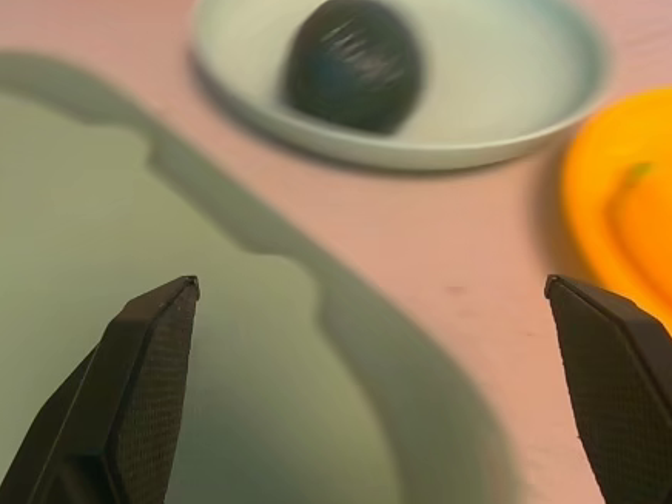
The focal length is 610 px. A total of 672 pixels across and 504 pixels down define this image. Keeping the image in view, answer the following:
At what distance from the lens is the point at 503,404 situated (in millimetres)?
176

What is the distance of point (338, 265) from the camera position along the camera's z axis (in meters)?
0.207

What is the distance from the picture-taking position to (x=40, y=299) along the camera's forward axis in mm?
187

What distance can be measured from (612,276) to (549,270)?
0.068ft

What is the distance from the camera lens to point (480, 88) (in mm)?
279

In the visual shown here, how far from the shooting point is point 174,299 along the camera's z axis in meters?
0.113

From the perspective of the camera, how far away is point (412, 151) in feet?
0.743

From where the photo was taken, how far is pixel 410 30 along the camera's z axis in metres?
0.234

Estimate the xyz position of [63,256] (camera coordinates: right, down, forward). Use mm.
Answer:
(-90, 2, 199)

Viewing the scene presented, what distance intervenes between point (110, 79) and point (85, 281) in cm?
12.3

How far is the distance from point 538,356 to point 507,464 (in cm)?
3.9

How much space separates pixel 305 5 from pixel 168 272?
0.626 ft

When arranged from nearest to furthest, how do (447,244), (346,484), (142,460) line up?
(142,460) < (346,484) < (447,244)

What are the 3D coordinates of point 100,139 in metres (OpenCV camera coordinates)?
(-0.094, -0.045, 0.242)

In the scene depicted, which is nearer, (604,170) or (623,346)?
(623,346)

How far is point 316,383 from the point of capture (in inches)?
6.91

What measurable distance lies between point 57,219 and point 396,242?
0.393 ft

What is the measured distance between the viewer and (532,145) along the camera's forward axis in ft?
0.793

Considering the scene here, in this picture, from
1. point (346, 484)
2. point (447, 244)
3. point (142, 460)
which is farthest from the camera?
point (447, 244)

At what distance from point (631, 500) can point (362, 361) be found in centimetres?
9.8

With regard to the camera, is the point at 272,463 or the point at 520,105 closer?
the point at 272,463

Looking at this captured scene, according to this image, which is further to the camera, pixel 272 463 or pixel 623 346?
pixel 272 463

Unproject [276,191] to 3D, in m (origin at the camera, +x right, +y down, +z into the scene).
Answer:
(-0.023, -0.023, 0.231)
